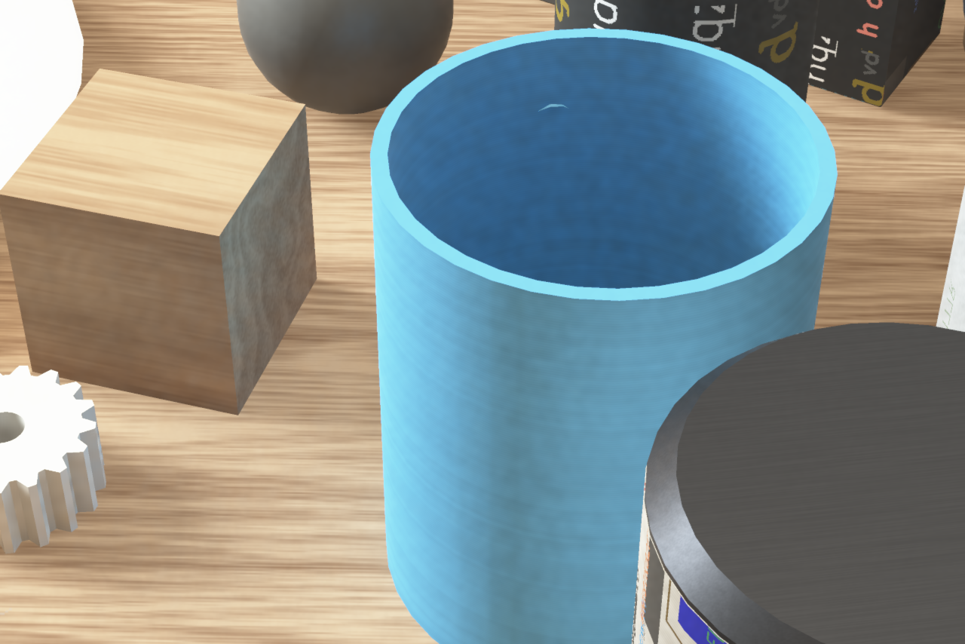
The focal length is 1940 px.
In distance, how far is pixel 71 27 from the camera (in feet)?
1.721

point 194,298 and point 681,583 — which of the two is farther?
point 194,298

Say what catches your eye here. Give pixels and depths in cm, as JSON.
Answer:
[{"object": "block", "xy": [163, 238], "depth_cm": 40.4}]

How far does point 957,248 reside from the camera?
40.7 centimetres

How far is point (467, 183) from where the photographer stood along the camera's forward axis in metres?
0.380

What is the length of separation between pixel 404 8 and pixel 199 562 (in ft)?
0.527

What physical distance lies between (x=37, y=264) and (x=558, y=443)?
0.145 metres

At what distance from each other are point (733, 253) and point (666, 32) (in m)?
0.055

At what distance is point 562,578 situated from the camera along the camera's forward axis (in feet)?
1.152

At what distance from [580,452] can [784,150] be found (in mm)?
71

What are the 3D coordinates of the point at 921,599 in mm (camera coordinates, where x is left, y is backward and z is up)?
(-55, -245, -35)

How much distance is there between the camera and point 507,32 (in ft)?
1.815

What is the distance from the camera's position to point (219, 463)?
1.377 ft

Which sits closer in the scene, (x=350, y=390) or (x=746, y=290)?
(x=746, y=290)

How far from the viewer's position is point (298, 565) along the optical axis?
0.397m

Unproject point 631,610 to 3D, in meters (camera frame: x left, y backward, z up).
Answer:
(-0.027, -0.357, -0.053)

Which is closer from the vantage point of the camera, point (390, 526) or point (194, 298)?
point (390, 526)

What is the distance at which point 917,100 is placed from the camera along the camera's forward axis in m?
0.527
